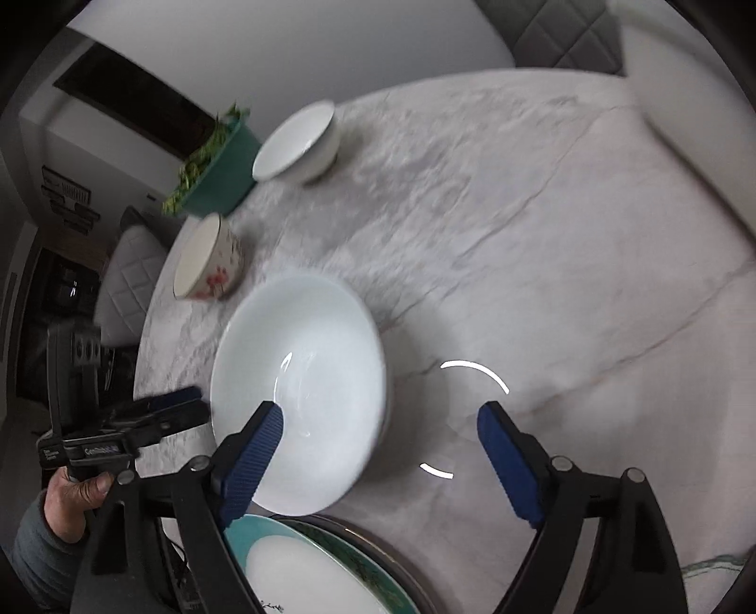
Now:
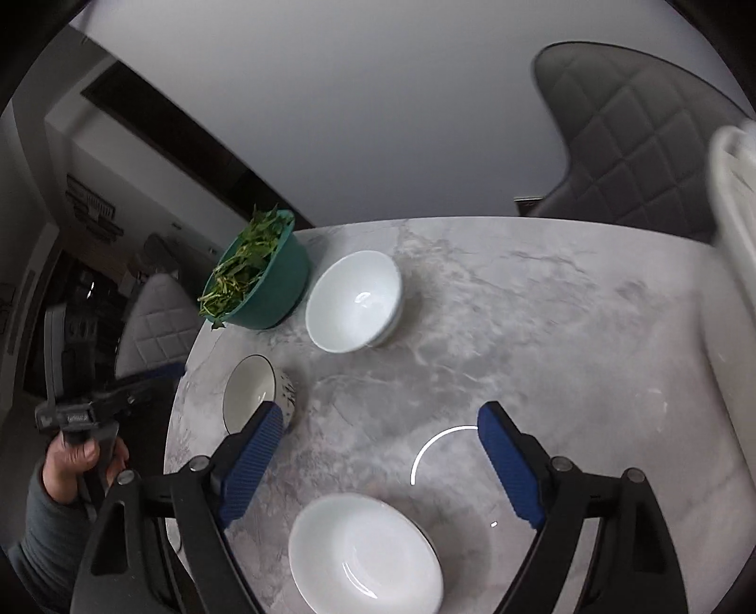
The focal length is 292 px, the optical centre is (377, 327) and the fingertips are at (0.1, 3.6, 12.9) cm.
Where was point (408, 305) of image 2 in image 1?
[349, 149]
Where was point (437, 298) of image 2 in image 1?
[376, 135]
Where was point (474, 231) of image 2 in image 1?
[411, 91]
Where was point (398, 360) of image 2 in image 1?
[338, 184]
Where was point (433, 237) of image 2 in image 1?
[375, 103]
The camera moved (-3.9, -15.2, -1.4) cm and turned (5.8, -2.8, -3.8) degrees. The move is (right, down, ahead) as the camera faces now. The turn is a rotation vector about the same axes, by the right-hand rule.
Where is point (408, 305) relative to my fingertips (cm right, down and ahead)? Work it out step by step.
Same point in image 1: (349, 149)
Lens distortion: too large to triangulate
Depth ≈ 32.1 cm
Right of the camera = (x - centre x) × depth / focal length = (408 - 377) × 32.1 / 292 = 3.4 cm
Down from the camera = (y - centre y) × depth / focal length = (305 - 327) × 32.1 / 292 = -2.4 cm
From the fingertips = (right, down, depth) - fingertips = (3.4, -2.4, 32.1) - (0.1, 3.6, 12.9) = (3.3, -6.0, 19.2) cm
Between the fingers? no
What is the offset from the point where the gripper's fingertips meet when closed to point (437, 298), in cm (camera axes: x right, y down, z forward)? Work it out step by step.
Same point in image 1: (376, 135)
Lens distortion: too large to triangulate
Depth ≈ 30.5 cm
Right of the camera ≈ 6.4 cm
Down from the camera ≈ -3.1 cm
From the fingertips = (right, down, depth) - fingertips = (6.4, -3.1, 30.5) - (0.1, 3.6, 12.9) = (6.3, -6.7, 17.6) cm
Between the fingers? no
